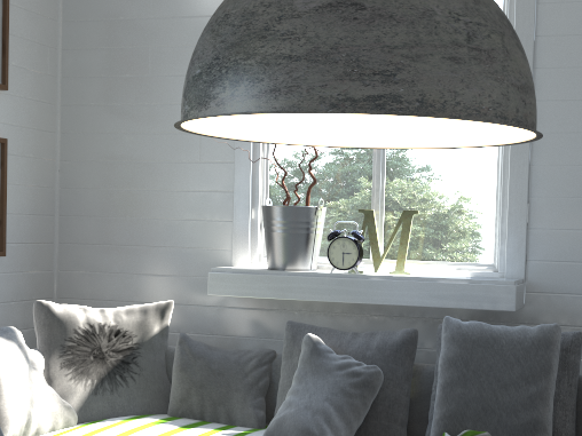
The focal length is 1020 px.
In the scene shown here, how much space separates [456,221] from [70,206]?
6.85 feet

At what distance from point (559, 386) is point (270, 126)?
2647 millimetres

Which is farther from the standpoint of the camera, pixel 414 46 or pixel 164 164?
pixel 164 164

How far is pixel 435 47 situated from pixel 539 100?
341 cm

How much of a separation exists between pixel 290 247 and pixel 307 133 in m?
2.89

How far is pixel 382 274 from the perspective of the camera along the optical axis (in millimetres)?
4766

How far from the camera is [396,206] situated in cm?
498

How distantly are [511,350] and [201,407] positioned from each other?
1.45 meters

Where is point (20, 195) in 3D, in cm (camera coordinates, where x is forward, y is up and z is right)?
(525, 11, -137)

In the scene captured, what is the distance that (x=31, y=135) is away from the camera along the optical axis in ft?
17.5

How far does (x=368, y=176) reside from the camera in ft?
16.5

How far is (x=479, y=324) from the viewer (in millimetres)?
4231

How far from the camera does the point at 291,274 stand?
4.79 meters

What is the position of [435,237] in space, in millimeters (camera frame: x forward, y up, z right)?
(4906, -95, 704)

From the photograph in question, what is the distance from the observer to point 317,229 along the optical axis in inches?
192

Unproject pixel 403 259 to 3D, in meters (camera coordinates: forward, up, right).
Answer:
(4.79, -0.20, 0.54)

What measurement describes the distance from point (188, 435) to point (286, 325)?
0.72 metres

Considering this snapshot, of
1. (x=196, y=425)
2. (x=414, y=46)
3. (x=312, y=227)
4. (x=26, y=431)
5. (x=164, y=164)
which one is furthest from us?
(x=164, y=164)

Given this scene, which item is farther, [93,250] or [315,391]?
[93,250]

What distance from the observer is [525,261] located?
468 cm

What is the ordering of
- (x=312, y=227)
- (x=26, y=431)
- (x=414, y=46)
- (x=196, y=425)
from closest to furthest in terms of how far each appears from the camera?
(x=414, y=46), (x=26, y=431), (x=196, y=425), (x=312, y=227)

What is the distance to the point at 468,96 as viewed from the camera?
56.4 inches

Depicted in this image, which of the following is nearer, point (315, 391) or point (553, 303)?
point (315, 391)
